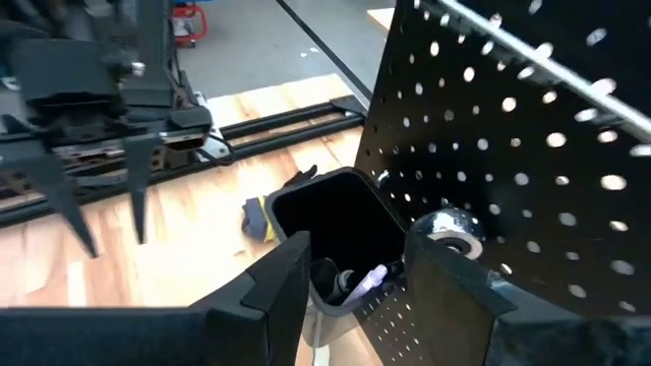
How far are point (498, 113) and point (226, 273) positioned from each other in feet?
1.337

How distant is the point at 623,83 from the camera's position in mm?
109

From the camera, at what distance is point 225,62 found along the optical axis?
7.589 ft

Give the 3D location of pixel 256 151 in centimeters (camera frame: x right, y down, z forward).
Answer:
(-12.7, -5.9, 59.7)

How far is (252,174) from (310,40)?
2.377m

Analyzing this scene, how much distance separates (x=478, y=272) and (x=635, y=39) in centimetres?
9.6

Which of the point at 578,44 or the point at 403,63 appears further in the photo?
the point at 403,63

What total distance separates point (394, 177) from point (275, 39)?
2663 millimetres

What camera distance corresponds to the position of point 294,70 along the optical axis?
2357 millimetres

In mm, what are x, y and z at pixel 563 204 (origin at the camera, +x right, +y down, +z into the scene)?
(100, 9, 138)

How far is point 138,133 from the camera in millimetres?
254

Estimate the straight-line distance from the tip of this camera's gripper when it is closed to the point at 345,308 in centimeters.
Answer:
9.9

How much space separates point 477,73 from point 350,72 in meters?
2.399

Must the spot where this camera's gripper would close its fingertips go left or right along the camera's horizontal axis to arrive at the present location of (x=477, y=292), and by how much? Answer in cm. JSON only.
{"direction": "right", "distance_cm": 2.0}

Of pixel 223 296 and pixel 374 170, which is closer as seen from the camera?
pixel 223 296

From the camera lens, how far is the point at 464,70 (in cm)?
15.7

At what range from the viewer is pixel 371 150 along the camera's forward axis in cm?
25.4

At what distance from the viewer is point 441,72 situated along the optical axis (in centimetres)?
16.9

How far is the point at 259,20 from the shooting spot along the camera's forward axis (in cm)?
275.4

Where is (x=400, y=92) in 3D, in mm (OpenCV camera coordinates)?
(45, -57, 203)

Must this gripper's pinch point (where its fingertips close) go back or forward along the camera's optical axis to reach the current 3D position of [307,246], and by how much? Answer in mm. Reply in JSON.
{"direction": "back", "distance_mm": 18}

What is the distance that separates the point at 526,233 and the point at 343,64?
8.205ft

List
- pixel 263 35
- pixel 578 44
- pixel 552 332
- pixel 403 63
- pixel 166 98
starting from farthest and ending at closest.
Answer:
pixel 263 35 → pixel 166 98 → pixel 403 63 → pixel 578 44 → pixel 552 332

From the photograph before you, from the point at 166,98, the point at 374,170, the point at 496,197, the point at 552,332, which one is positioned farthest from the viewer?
the point at 166,98

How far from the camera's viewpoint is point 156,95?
436mm

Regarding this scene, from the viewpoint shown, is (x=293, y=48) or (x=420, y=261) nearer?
(x=420, y=261)

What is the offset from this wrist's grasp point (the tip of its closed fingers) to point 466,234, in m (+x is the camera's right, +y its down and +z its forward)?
(0.061, 0.007, 0.060)
